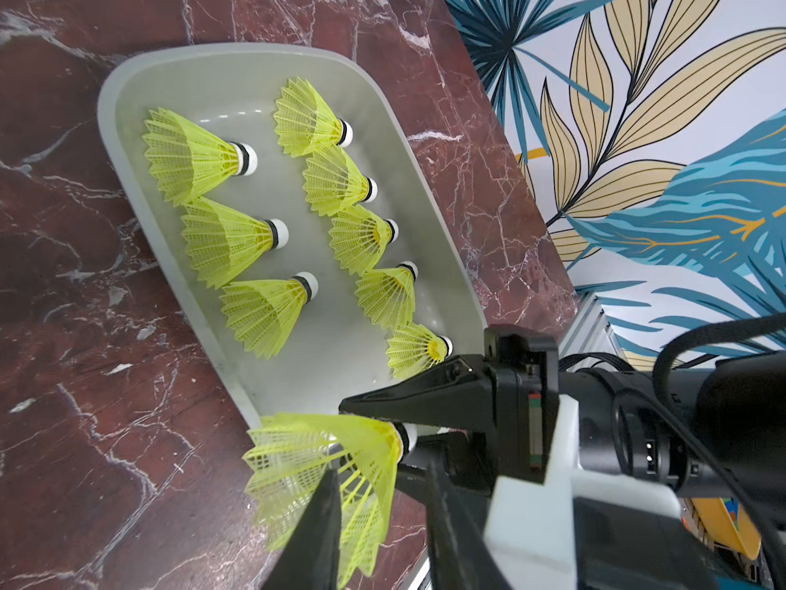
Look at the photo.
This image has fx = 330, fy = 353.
**As seen in the picture, which way should the gripper move horizontally to make room between itself and the grey tray at pixel <221, 82>?**
right

**Given the location of the neon yellow-green shuttlecock at pixel <310, 128>, what camera-frame translation (left/right, up/down, forward/back) would bring the grey tray at pixel <221, 82> to it?**
65mm to the right, then 15mm down, then 46mm forward

